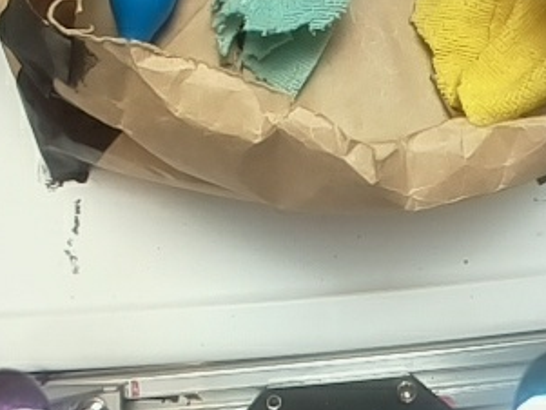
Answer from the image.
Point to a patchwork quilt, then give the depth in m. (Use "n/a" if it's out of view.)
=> n/a
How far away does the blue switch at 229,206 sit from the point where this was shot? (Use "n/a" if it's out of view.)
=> n/a
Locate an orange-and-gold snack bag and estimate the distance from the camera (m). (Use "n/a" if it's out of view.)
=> n/a
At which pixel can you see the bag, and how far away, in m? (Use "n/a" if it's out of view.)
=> 262,124, 0.179 meters
